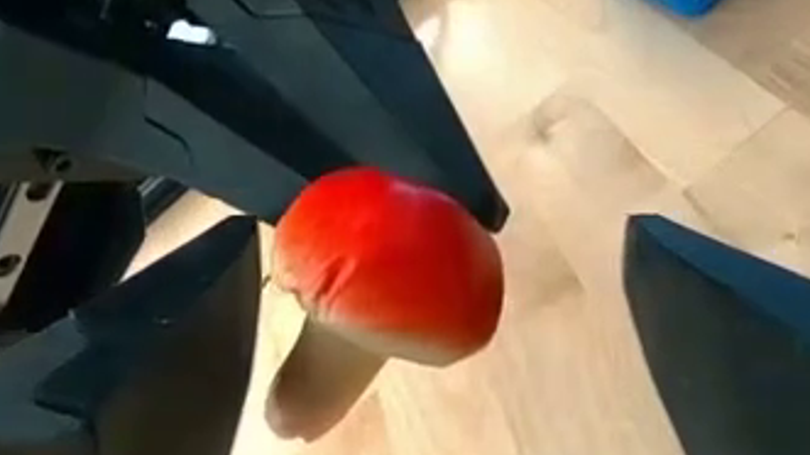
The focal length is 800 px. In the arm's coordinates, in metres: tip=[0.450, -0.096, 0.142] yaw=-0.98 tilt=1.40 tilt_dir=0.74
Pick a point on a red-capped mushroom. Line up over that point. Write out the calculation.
Red-capped mushroom: pixel (385, 262)
Spot straight below the gripper: (459, 254)
Error right in the image ~ 0.003 m
Error up in the image ~ -0.019 m
Image right, in the arm's axes = (cos(yaw), sin(yaw)) = (cos(-0.98), sin(-0.98)) = (0.557, -0.830)
Image up, in the arm's axes = (-sin(yaw), cos(yaw)) = (0.830, 0.557)
Move = error right * image right + error up * image up = 0.003 * (0.557, -0.830) + (-0.019) * (0.830, 0.557) = (-0.014, -0.013) m
New position = tip + move = (0.450, -0.096) + (-0.014, -0.013) = (0.436, -0.109) m
Length of the move = sqrt((-0.014)**2 + (-0.013)**2) = 0.019 m
Lined up to begin with (within 0.02 m)? 0.019 < 0.02, so yes
